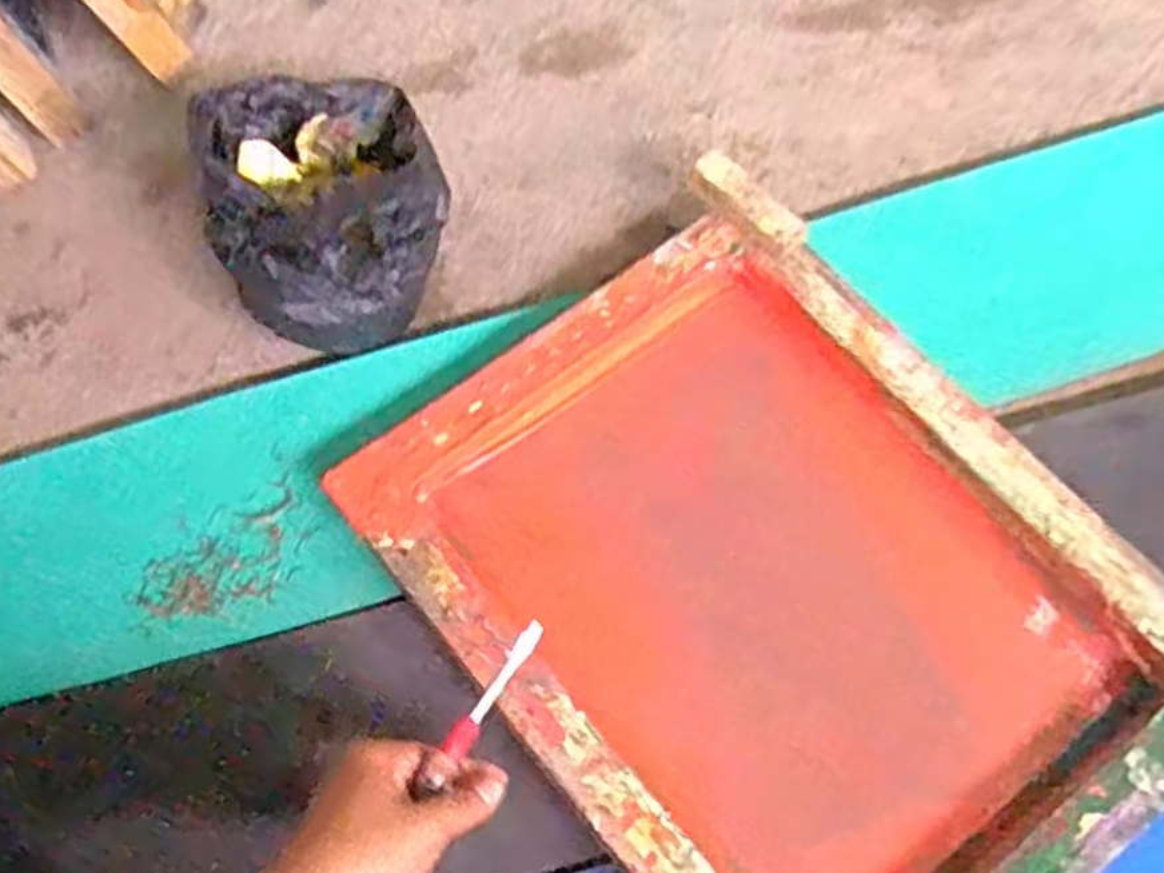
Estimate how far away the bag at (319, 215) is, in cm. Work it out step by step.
Edge pixels: (333, 78), (333, 355)
True size ≈ 19.3 cm
Apparent size = 355 − 78 = 277 px
Focal length ≈ 1000 px
Depth = focal length × true size / apparent size = 1000 × 19.3 / 277 = 69.7 cm
